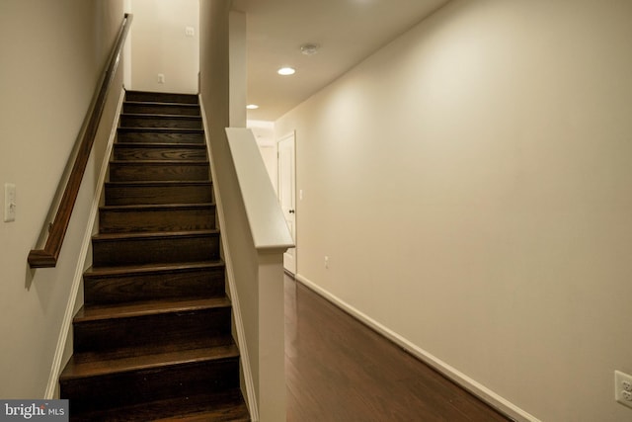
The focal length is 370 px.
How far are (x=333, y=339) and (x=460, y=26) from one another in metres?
2.44

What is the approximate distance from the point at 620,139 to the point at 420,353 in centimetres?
183

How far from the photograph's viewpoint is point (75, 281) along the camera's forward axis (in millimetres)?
1980

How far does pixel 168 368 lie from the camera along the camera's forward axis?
1783mm

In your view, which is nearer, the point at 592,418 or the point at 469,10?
the point at 592,418

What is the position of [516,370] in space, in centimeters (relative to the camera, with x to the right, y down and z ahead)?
(105, 83, 194)

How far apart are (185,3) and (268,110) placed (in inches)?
73.1

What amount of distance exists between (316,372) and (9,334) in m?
1.77

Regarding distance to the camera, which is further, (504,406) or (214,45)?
(214,45)

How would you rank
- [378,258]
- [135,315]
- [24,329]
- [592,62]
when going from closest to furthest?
1. [24,329]
2. [592,62]
3. [135,315]
4. [378,258]

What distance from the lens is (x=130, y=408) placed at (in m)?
1.72

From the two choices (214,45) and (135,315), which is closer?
(135,315)

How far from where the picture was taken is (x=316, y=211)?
4625 millimetres

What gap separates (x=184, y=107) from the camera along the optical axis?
4066mm

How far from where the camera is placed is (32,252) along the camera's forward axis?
4.46 ft

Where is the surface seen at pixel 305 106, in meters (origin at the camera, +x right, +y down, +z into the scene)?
(-0.13, -1.34, 4.76)

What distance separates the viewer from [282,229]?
5.24ft

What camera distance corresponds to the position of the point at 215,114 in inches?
117

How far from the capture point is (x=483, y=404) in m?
2.11

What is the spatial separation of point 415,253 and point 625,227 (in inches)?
54.9

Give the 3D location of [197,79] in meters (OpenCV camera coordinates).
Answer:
(-1.59, -1.77, 5.02)

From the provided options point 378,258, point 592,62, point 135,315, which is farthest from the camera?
point 378,258

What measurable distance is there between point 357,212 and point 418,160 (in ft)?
3.39
